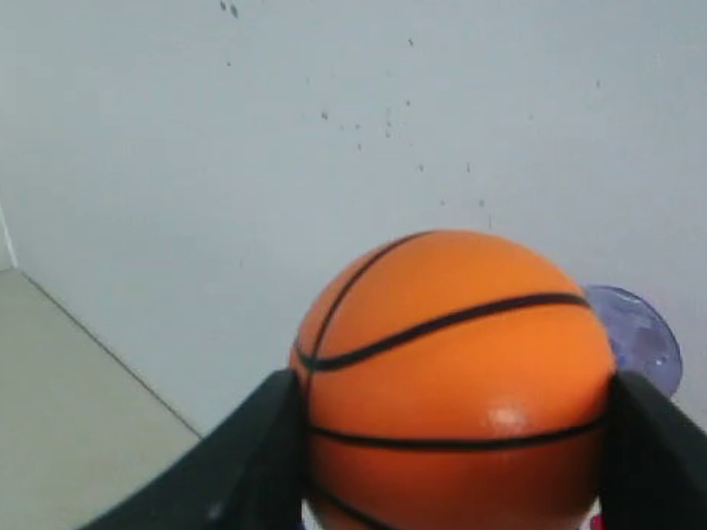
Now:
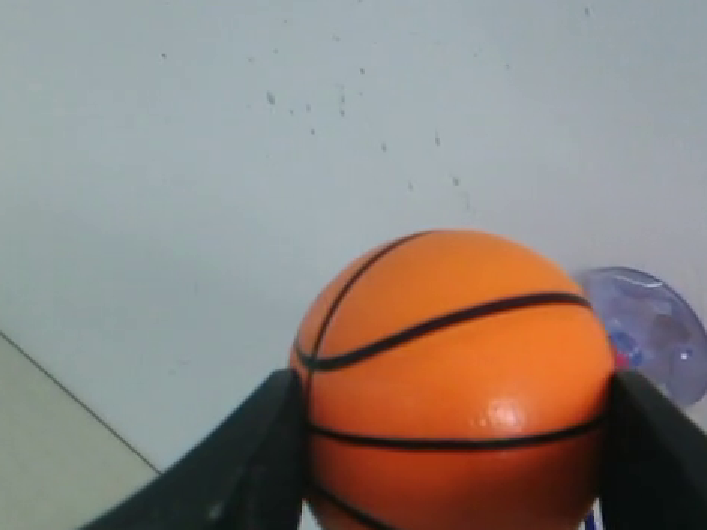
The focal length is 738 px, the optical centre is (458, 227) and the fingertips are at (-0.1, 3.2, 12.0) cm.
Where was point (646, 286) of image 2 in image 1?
[630, 301]
